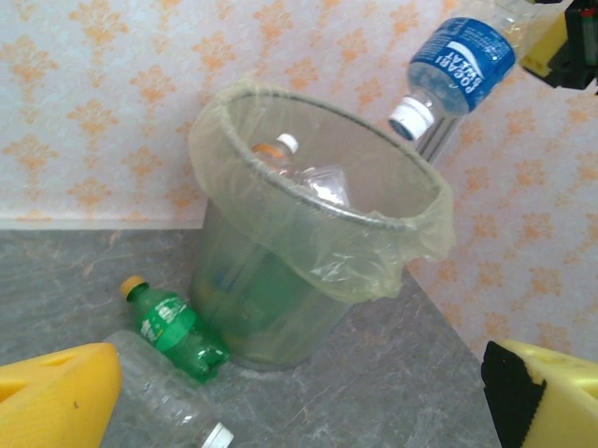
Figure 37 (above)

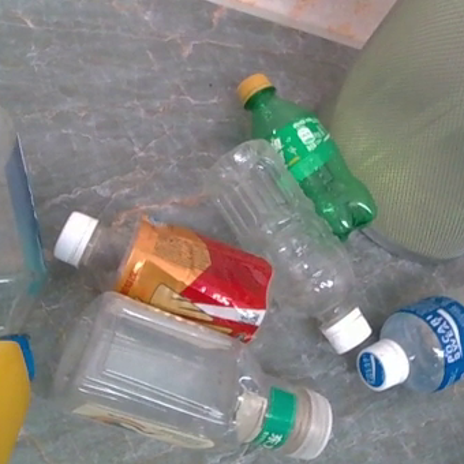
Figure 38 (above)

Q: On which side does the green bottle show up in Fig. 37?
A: left
